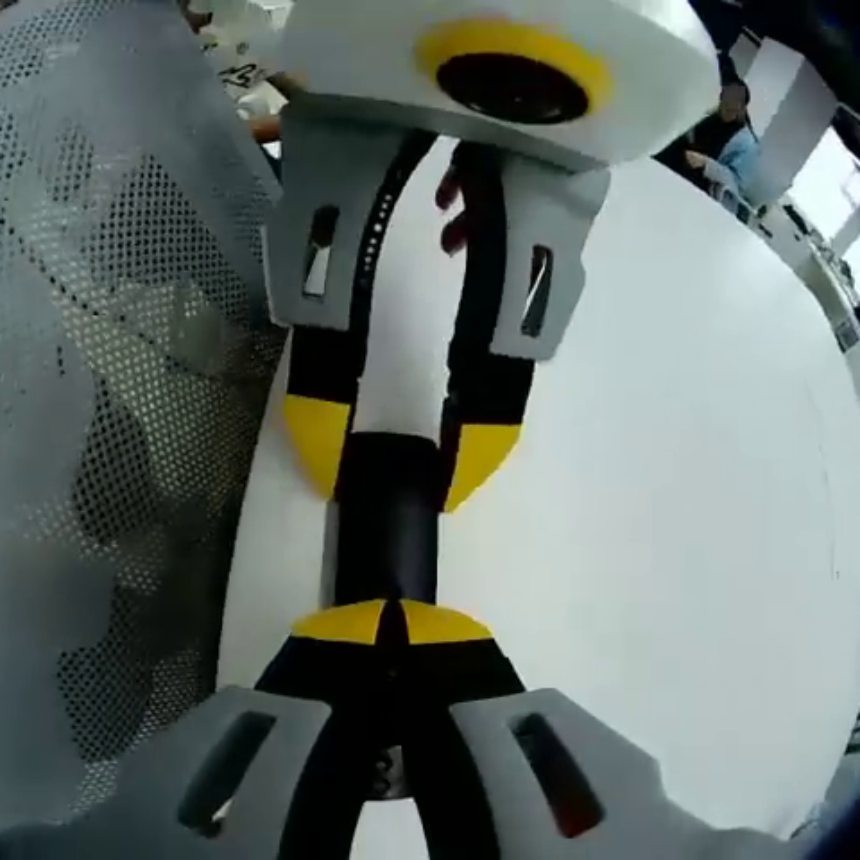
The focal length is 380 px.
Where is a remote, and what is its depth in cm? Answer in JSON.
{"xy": [387, 520], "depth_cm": 13.4}
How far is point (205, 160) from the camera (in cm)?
12.6
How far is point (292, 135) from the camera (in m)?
0.071
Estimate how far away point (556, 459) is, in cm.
17.0
